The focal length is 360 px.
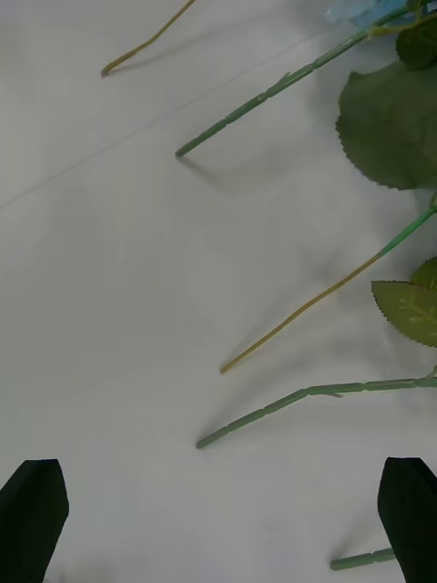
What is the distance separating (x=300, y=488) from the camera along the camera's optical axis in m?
0.240

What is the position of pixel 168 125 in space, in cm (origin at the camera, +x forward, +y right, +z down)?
(30.6, -3.9, -14.4)

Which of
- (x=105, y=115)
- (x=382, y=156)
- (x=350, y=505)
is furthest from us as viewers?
(x=105, y=115)

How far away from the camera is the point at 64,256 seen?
1.021 ft

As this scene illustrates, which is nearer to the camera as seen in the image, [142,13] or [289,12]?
[289,12]

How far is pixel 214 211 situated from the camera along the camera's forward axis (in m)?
0.284

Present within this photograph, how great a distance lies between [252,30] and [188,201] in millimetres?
158

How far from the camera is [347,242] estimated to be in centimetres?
25.7

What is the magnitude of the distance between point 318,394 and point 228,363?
67 mm

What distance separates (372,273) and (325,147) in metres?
0.103

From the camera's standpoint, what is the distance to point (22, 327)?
0.311 metres

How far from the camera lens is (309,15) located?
290 mm

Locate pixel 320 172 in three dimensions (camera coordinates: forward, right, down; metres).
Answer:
(0.269, 0.080, -0.091)

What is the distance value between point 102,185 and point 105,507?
26.2 centimetres

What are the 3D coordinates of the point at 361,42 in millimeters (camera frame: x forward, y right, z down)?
(275, 115, -195)

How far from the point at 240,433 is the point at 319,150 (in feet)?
0.715

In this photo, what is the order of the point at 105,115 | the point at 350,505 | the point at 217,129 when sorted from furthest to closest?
the point at 105,115 > the point at 217,129 > the point at 350,505

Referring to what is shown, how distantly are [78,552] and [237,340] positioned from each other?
7.98 inches

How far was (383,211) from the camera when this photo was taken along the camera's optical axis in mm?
254

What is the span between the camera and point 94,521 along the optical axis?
0.270 meters

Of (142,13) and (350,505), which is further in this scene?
(142,13)

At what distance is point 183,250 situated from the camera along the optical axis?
11.24 inches
